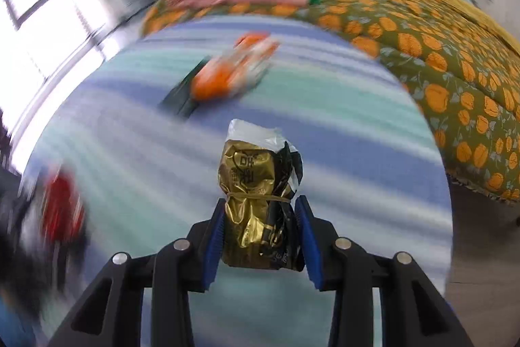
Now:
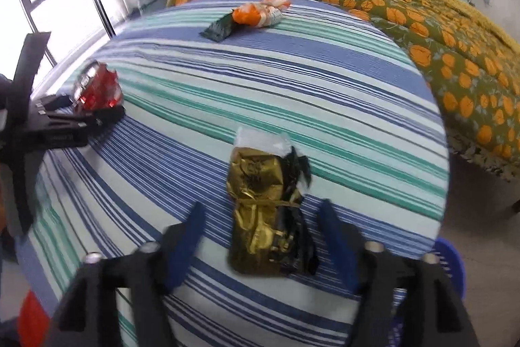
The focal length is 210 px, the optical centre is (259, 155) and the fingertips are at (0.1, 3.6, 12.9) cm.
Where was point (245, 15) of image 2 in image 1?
[210, 87]
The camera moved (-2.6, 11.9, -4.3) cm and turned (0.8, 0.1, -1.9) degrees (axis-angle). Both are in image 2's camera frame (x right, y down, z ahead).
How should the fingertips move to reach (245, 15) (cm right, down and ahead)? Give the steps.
In image 1: (210, 87)
Lens distortion: too large to triangulate
Estimated depth ~ 23.5 cm
Right of the camera ~ -1.8 cm
Down from the camera ~ -18.7 cm
From the fingertips = (right, down, depth) - fingertips = (-1.8, -18.7, 23.5) - (0.1, 3.6, 12.9) = (-1.9, -22.3, 10.6) cm
Between the fingers? no
